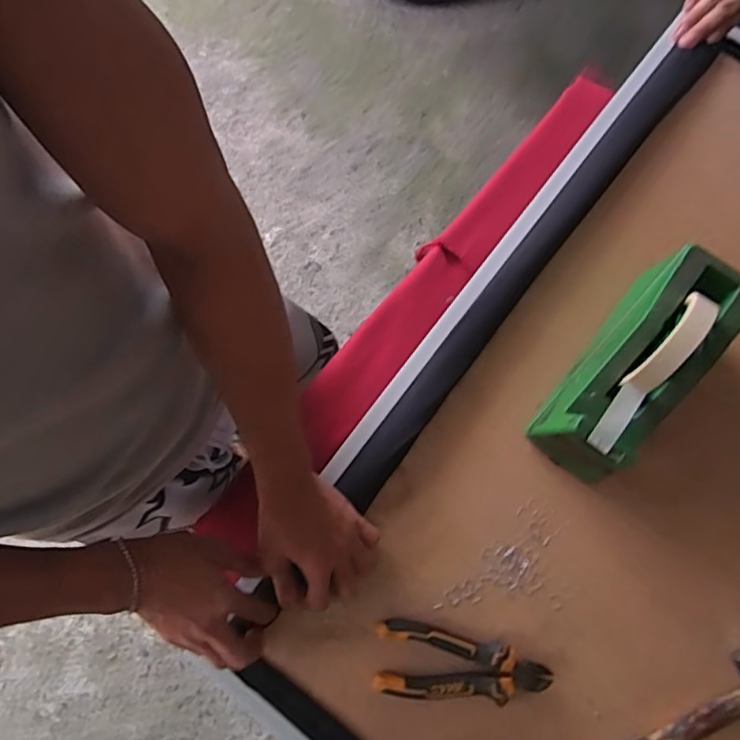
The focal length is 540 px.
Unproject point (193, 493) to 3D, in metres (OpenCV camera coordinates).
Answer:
(-0.191, 0.134, 0.571)

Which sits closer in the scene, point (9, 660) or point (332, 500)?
point (332, 500)

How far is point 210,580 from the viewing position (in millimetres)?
418

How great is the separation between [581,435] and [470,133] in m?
1.290

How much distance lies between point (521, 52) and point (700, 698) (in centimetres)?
159.8

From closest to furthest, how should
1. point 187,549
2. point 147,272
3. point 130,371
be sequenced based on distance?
point 130,371 → point 147,272 → point 187,549

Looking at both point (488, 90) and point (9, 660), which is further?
point (488, 90)

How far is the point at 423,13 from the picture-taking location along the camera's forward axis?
1606 mm

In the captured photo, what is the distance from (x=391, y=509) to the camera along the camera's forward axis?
1.694 feet

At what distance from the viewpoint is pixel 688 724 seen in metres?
0.485

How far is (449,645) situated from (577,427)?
0.221 metres

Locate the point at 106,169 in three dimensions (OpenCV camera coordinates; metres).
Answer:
(-0.122, -0.092, 0.243)

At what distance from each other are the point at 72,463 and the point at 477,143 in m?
1.449

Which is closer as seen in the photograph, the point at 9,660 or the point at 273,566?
the point at 273,566

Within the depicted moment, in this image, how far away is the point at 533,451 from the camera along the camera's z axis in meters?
0.537

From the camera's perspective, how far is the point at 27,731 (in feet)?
3.804

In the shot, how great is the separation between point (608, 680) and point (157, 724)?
3.589ft

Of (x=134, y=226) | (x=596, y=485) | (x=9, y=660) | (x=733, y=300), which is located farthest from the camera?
(x=9, y=660)

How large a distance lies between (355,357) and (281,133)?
3.816 ft

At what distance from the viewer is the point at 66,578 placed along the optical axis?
0.380 meters

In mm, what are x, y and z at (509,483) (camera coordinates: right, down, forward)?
(131, 108, 529)

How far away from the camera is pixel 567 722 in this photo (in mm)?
486

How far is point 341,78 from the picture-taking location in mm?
1575
